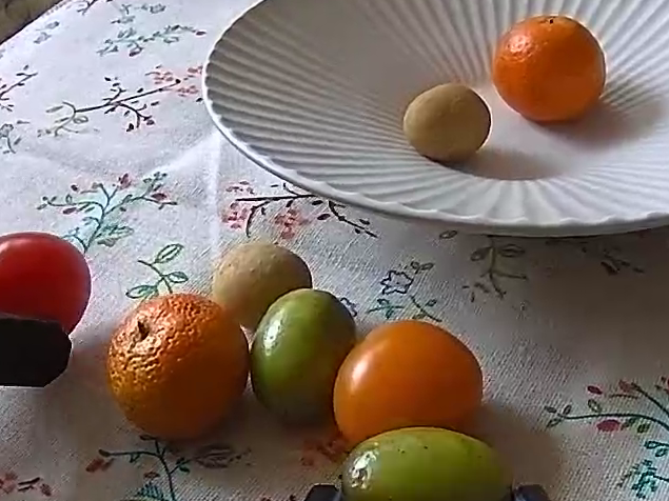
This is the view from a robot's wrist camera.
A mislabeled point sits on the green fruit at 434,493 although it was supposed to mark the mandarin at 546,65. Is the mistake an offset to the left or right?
left
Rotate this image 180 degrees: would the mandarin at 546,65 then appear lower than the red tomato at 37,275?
yes
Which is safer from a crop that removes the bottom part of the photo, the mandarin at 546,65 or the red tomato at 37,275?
the mandarin
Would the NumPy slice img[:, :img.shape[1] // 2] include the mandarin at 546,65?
no
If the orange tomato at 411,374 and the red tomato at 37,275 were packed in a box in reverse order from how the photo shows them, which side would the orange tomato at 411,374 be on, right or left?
left
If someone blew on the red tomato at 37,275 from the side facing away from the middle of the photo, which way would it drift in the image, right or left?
right
